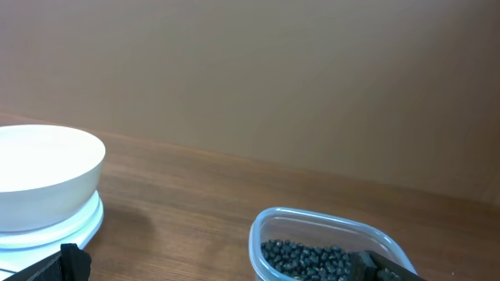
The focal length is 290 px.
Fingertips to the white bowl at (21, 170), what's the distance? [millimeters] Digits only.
387
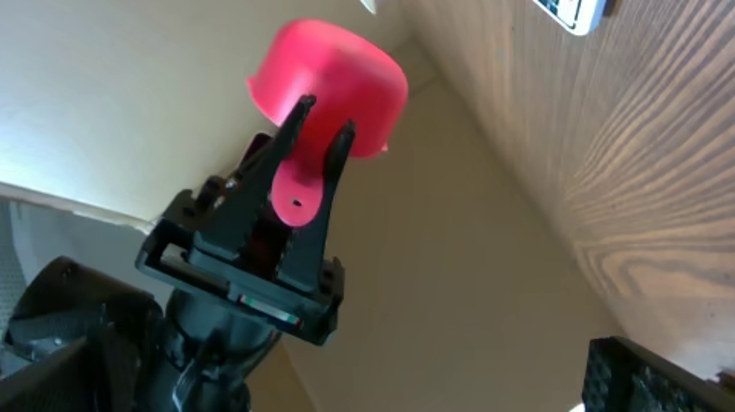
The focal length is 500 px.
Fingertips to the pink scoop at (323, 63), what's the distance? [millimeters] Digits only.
175
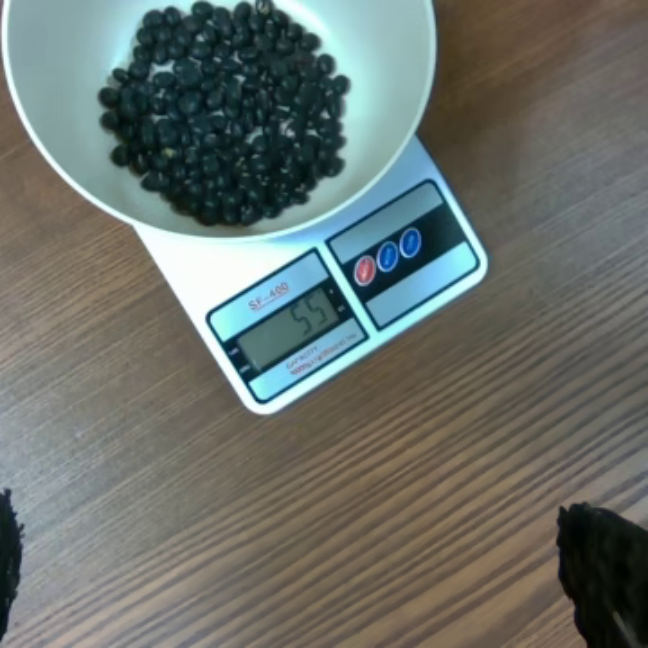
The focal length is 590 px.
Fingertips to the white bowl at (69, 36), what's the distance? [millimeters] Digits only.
248
